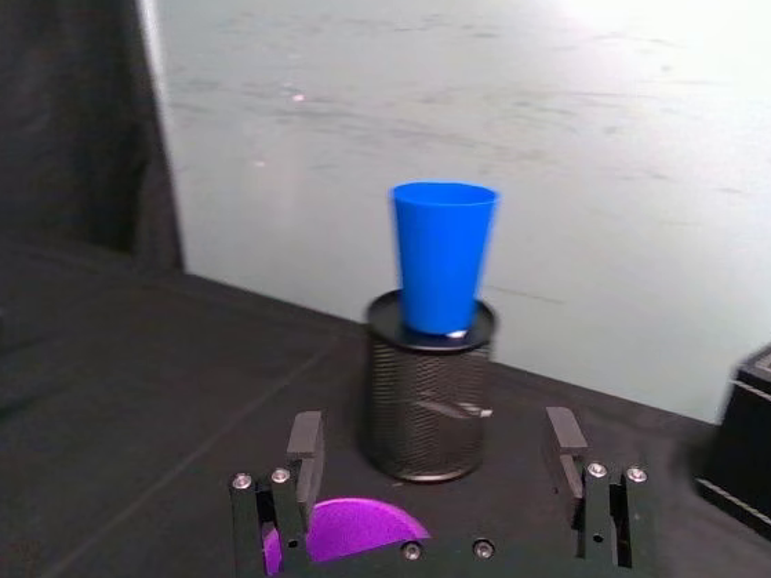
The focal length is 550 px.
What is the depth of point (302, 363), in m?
0.46
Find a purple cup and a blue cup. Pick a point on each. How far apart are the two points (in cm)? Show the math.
Purple cup: pixel (346, 527), depth ~ 21.6 cm
Blue cup: pixel (444, 218), depth ~ 29.2 cm
Difference in the image plane ~ 13.7 cm
Depth difference = 29.2 - 21.6 = 7.6 cm
Distance = sqrt(difference in the image plane**2 + depth difference**2) = sqrt(13.7**2 + 7.6**2) = 15.7 cm
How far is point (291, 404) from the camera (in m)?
0.41
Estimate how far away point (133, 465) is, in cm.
34.0
